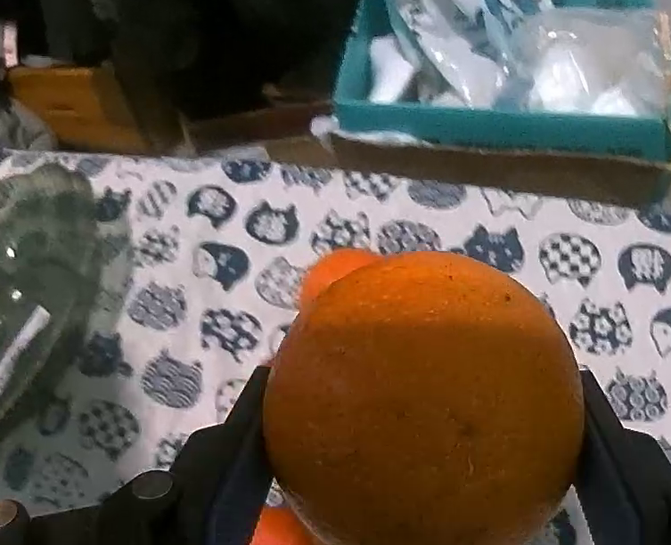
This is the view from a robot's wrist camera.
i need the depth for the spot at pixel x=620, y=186 49.1 centimetres
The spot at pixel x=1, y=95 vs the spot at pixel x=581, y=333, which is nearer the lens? The spot at pixel x=581, y=333
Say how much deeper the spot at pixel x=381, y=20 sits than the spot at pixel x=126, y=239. 19.7 centimetres
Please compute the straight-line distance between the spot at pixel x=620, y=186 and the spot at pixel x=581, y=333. 25.2 centimetres
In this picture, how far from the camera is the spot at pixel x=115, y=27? 64.6 centimetres
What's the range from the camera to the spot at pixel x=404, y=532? 8.4 centimetres
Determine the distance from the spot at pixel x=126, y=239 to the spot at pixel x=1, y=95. 81.9 centimetres
